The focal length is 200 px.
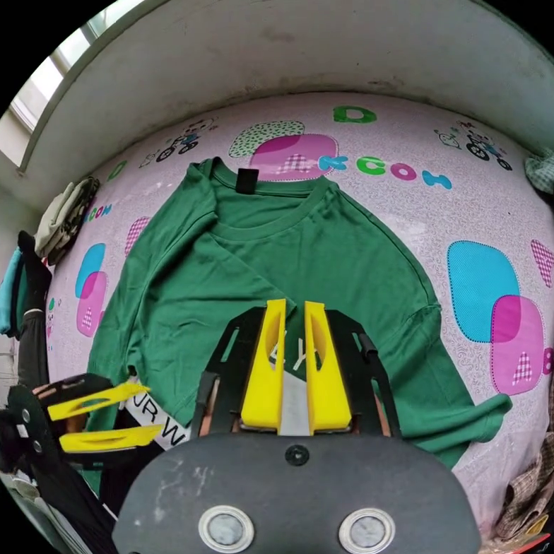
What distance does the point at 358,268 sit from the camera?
18.2cm

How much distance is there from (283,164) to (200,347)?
258mm

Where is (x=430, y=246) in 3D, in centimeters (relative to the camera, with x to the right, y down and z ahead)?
(16.6, -3.8, 17.6)

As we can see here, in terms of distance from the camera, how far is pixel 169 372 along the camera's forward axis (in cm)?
18.9

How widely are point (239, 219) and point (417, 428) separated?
11.26 inches

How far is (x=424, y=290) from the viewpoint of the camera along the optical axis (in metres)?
0.155

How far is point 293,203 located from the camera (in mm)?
229

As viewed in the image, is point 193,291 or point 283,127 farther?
point 283,127

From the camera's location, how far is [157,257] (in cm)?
24.3

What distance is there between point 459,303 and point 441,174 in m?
0.198

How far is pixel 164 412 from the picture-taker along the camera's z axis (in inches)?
7.00

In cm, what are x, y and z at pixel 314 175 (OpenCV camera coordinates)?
(4.7, -13.5, 24.4)

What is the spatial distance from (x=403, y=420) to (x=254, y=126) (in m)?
0.492

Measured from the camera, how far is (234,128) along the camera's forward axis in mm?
348

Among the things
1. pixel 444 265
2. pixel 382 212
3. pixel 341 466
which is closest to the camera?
pixel 341 466

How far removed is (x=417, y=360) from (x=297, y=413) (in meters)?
0.118

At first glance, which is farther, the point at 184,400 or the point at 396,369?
the point at 184,400

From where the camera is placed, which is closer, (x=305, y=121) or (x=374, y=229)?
(x=374, y=229)

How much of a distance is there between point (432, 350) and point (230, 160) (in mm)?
376

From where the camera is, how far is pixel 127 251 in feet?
0.945

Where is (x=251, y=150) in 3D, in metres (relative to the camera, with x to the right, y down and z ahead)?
(-0.045, -0.209, 0.295)

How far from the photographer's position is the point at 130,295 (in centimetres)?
23.5

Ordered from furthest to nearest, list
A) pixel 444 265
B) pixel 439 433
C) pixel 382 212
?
pixel 382 212 → pixel 444 265 → pixel 439 433
